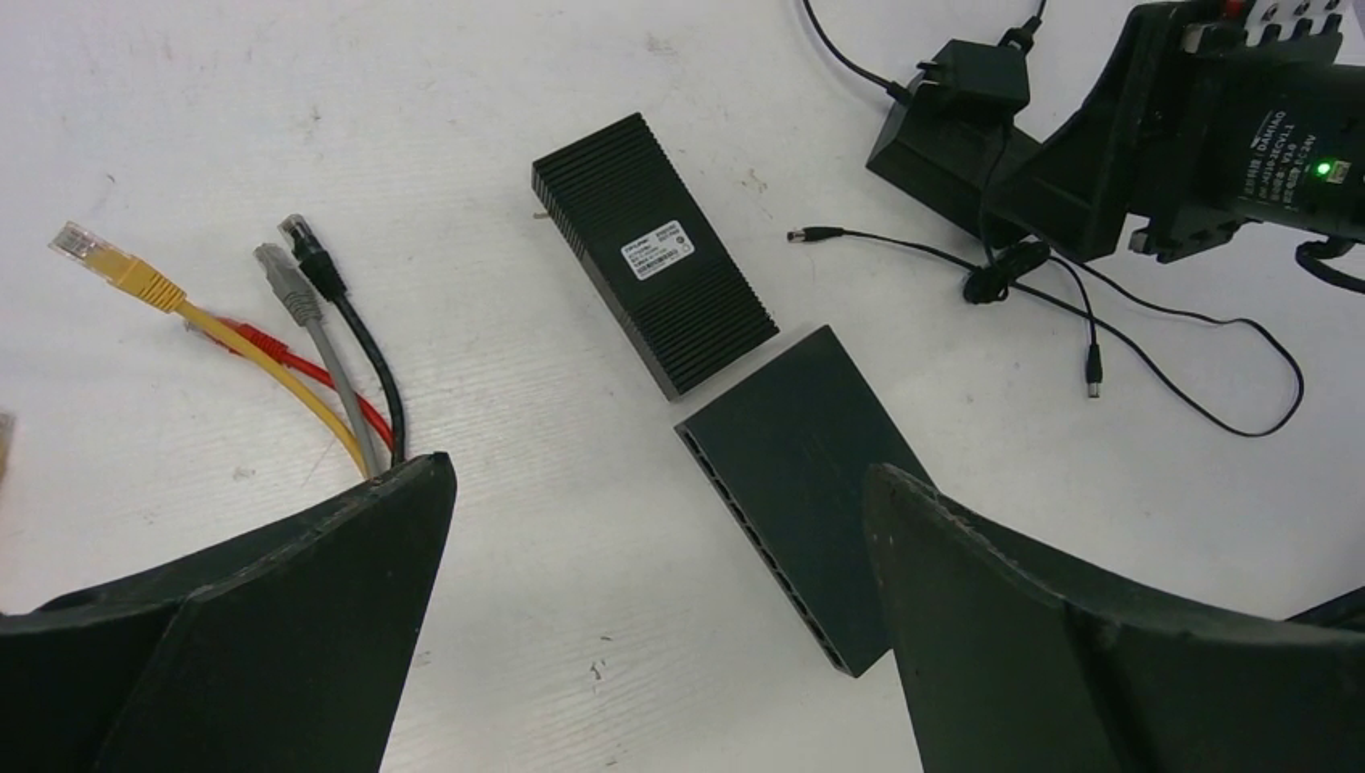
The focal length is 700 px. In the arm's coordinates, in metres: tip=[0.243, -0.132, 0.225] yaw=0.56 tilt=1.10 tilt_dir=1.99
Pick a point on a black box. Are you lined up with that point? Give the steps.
Black box: pixel (628, 216)
Going straight down, the gripper lands at: (556, 507)
Offset right in the image: about 0.027 m
Offset up in the image: about 0.149 m
Image right, in the arm's axes = (cos(yaw), sin(yaw)) = (cos(0.56), sin(0.56)) = (0.847, 0.531)
Image up, in the arm's axes = (-sin(yaw), cos(yaw)) = (-0.531, 0.847)
Move = offset right * image right + offset up * image up = 0.027 * (0.847, 0.531) + 0.149 * (-0.531, 0.847) = (-0.056, 0.141) m
Target = tip + move = (0.243, -0.132) + (-0.056, 0.141) = (0.187, 0.009) m
Length of the move = sqrt((-0.056)^2 + 0.141^2) = 0.152 m
Lined up (within 0.02 m)? 0.152 >= 0.02, so no
